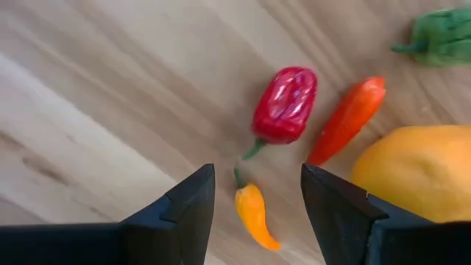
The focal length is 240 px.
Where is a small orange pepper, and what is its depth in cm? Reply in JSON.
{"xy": [253, 213], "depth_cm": 14.1}
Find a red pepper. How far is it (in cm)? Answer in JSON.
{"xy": [285, 104], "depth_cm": 10.6}
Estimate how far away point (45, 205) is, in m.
0.161
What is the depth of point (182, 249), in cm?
6.1
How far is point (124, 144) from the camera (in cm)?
14.0
